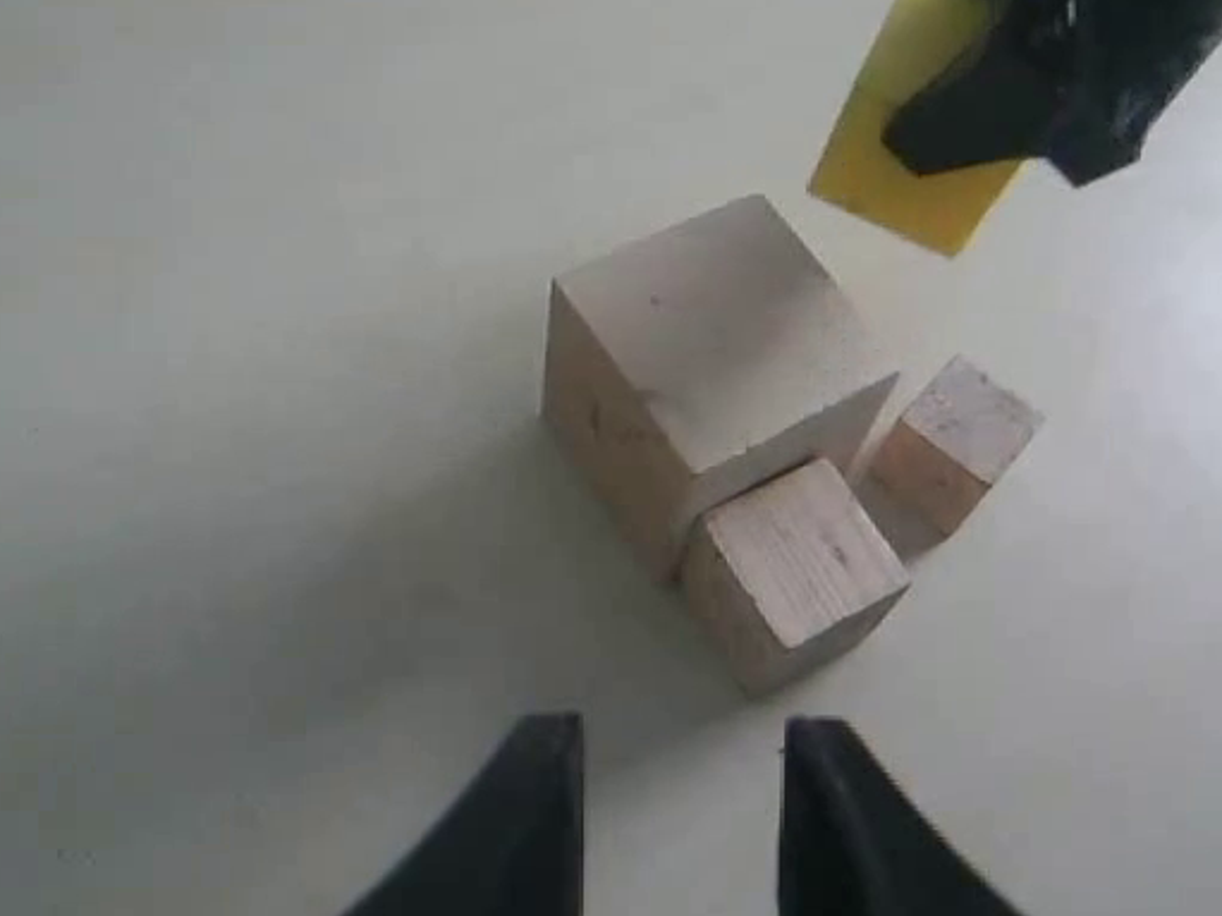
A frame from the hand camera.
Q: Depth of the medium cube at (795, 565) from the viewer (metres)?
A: Approximately 0.362 metres.
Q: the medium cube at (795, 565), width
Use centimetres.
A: Maybe 6.5 centimetres.
